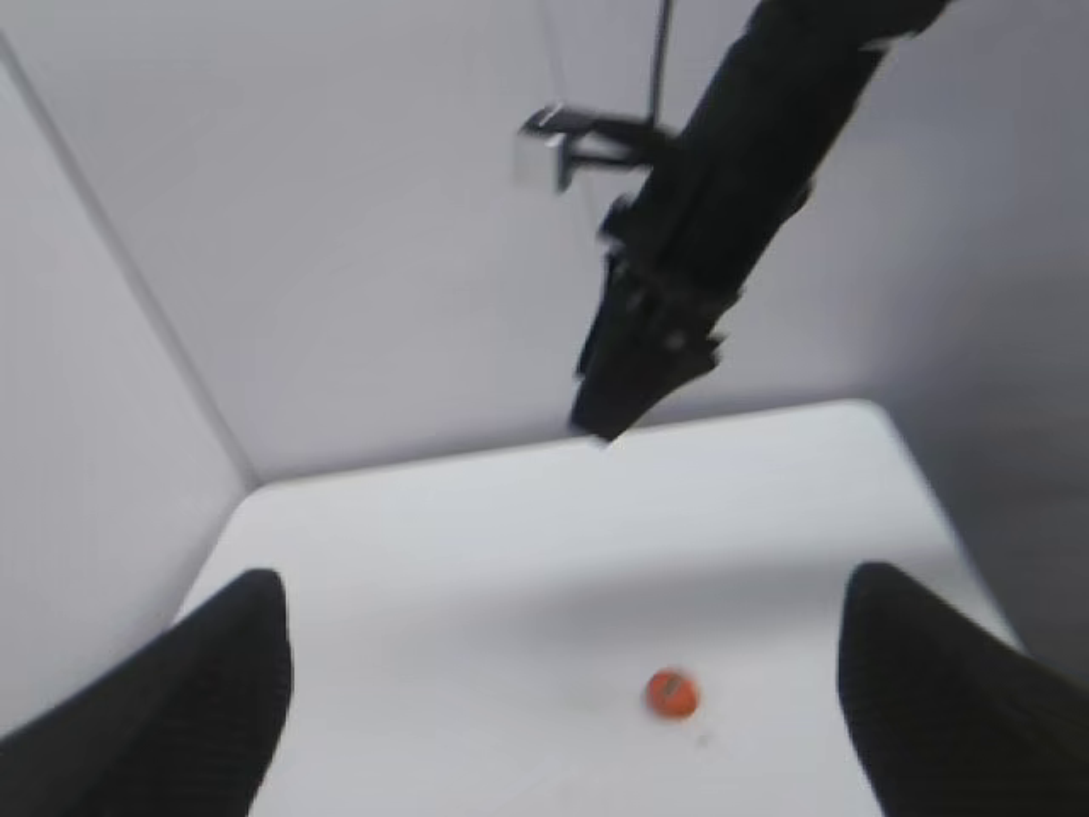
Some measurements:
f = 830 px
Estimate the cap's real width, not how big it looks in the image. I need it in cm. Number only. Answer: 3.2
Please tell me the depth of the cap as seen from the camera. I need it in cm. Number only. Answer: 48.9
